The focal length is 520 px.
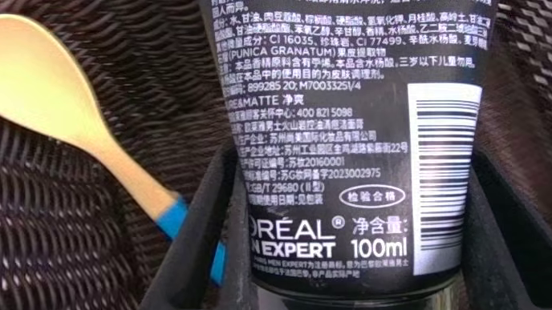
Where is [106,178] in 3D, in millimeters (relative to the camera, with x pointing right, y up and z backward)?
(-83, -12, -258)

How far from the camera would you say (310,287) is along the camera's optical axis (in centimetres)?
9.4

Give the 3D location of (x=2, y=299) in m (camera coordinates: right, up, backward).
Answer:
(-0.090, -0.048, -0.175)

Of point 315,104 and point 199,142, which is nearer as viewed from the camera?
point 315,104

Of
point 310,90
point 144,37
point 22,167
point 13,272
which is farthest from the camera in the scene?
point 144,37

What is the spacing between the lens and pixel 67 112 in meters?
0.209

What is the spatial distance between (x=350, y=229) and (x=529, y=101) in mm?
215

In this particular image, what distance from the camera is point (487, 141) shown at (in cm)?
26.2

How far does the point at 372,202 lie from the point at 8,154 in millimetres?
161

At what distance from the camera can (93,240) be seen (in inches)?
9.19

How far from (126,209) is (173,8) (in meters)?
0.104

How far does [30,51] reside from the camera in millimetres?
199

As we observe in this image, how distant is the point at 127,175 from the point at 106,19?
0.065 m

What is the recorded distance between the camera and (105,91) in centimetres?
25.3

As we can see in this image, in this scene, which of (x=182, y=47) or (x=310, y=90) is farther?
(x=182, y=47)

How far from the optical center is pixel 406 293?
9.3 cm

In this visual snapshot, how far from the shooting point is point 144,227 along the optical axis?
267 millimetres
